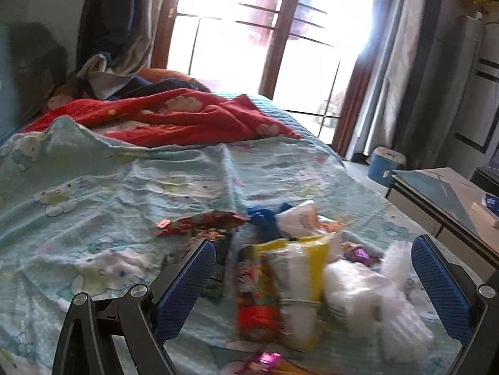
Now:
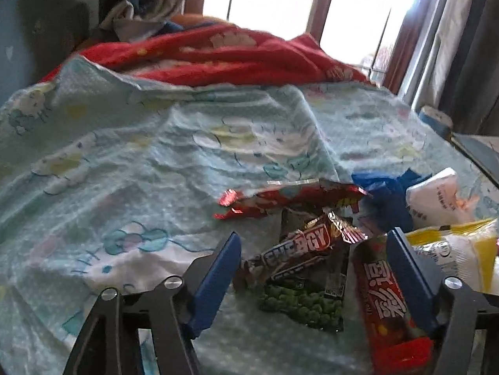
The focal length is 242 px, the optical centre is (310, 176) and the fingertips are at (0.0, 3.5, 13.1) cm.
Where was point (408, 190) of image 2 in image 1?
[276, 216]
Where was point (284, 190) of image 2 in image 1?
[194, 217]
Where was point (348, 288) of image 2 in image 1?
[228, 276]
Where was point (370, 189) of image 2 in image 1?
[251, 217]
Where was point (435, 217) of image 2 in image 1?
[297, 234]
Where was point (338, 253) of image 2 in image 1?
[217, 253]
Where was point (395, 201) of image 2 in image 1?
[271, 226]
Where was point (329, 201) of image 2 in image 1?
[220, 225]
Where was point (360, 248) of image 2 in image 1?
[238, 253]
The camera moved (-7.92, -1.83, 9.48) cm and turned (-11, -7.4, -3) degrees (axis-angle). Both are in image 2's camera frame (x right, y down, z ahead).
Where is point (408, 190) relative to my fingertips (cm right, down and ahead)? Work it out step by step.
Same point in image 1: (276, 216)
Lens distortion: small
Corrected for the turn = (276, 216) rotated by (11, 7.4, 3) degrees = (307, 168)
Parallax in x = 307 - 408 = -101 px
Pixels from centre = 307 - 310 = -3 px
Depth = (focal length · move right - pixels from centre · move ahead) / parallax = (242 · (-7.92) - (-3) · 9.48) / (-101) = (-1916.64 - (-28.44)) / (-101) = -1888.2 / (-101) = 18.7 cm
Right of the camera ≈ 8.0 cm
Down from the camera ≈ 1.2 cm
From the fingertips = (right, down, depth) - fingertips = (8.0, 1.2, 18.7) - (0.0, 3.5, 13.1) = (8.0, -2.3, 5.6) cm
Would the fingertips close on that exact spot? no
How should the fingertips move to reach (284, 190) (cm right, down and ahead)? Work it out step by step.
Same point in image 1: (194, 217)
Lens distortion: too large to triangulate
Depth ≈ 16.8 cm
Right of the camera = (x - centre x) · depth / focal length = (284 - 310) · 16.8 / 242 = -1.8 cm
Down from the camera = (y - centre y) · depth / focal length = (190 - 176) · 16.8 / 242 = 1.0 cm
From the fingertips = (right, down, depth) - fingertips = (-1.8, 1.0, 16.8) - (0.0, 3.5, 13.1) = (-1.8, -2.5, 3.7) cm
Would the fingertips close on that exact spot? no
